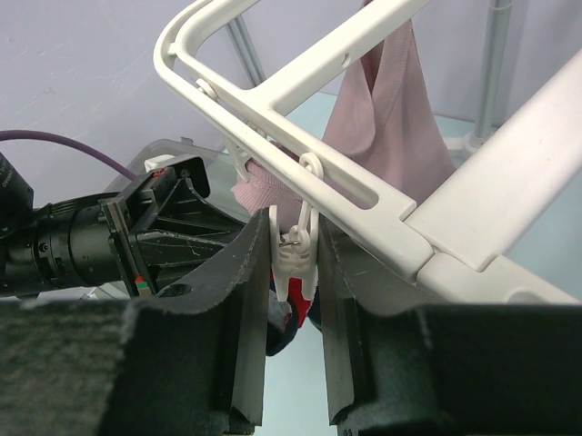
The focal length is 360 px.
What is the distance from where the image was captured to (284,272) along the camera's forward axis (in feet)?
0.457

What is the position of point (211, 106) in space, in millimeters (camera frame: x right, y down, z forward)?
(-35, -42, 162)

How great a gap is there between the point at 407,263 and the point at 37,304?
90 millimetres

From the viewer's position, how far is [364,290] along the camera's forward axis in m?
0.072

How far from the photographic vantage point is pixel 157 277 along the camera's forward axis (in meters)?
0.219

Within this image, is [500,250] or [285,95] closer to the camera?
[500,250]

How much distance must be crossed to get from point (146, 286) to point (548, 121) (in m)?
0.213

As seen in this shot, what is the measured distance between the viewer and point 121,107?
70.2cm

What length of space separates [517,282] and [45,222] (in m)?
0.259

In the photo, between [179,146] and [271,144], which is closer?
[271,144]

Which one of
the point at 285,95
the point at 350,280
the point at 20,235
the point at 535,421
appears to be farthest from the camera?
the point at 20,235

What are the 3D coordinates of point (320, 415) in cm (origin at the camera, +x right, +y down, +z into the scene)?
(3.8, 26.4, 44.2)

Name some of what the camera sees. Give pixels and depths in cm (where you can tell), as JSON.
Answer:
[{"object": "small white clip", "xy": [297, 258], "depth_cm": 13.7}, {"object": "hanger bar", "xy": [364, 192]}]

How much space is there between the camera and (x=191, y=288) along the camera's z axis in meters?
0.072

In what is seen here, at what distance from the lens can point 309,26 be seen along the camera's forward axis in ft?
2.150

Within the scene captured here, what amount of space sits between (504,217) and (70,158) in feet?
2.372

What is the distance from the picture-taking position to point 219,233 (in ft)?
0.791

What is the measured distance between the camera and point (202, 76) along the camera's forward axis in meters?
0.177
